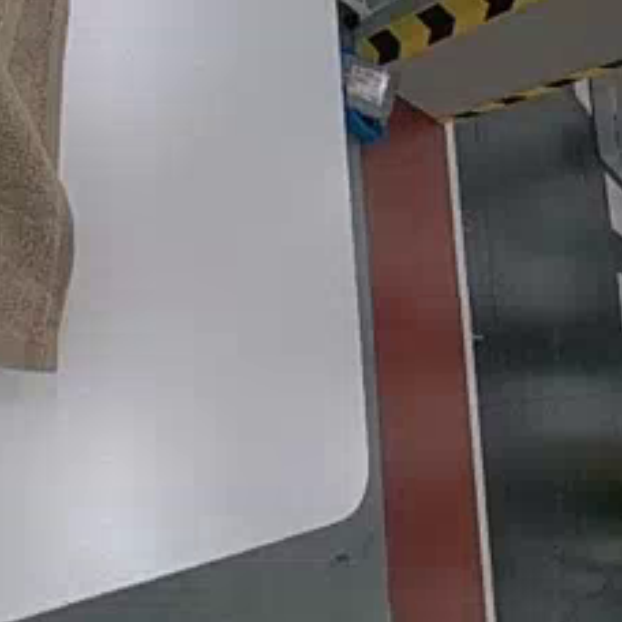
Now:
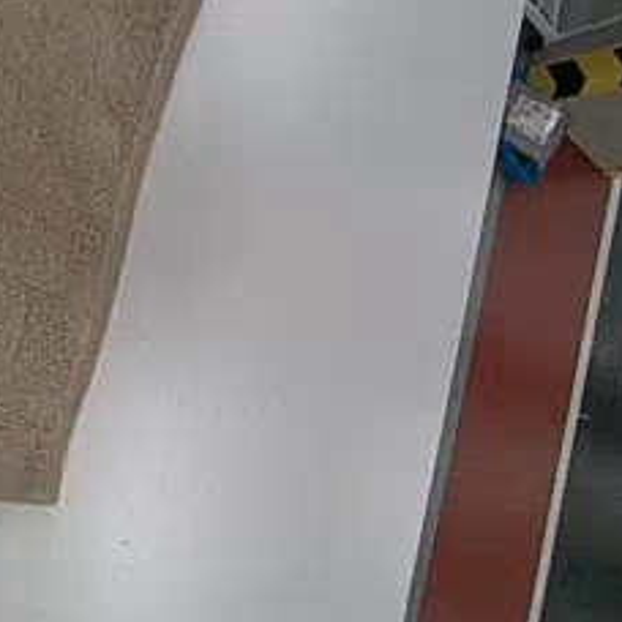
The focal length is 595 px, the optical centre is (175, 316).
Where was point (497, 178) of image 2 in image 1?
[352, 144]
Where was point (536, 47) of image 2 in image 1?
[354, 24]
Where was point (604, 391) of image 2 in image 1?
[486, 311]
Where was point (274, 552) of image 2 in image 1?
[235, 404]
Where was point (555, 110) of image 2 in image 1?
[383, 74]
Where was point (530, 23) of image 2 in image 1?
[345, 4]
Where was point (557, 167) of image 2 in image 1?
[397, 123]
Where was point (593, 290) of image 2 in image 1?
[454, 225]
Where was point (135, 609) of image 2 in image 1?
[136, 456]
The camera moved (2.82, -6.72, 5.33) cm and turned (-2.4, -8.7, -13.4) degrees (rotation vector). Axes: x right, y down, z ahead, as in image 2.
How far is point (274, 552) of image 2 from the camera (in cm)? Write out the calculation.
Same point in image 1: (235, 404)
Lens distortion: small
Corrected for the turn = (235, 404) rotated by (2.4, 8.7, 13.4) degrees = (307, 403)
Shift in y = 403 - 552 = -149 px
Pixels from centre = 403 - 316 = 87 px
Depth = (focal length * move down - pixels from centre * move ahead) / shift = (595 * (-6.72) - 87 * 5.33) / (-149) = (-3998.4 - 463.71) / (-149) = -4462.11 / (-149) = 29.9 cm
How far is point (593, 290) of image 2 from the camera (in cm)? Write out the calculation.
Same point in image 1: (454, 225)
Lens distortion: small
Corrected for the turn = (454, 225) rotated by (2.4, 8.7, 13.4) degrees = (593, 275)
Shift in y = 275 - 290 = -15 px
Pixels from centre = 275 - 316 = -41 px
Depth = (focal length * move down - pixels from centre * move ahead) / shift = (595 * (-6.72) - (-41) * 5.33) / (-15) = (-3998.4 - (-218.53)) / (-15) = -3779.87 / (-15) = 252.0 cm
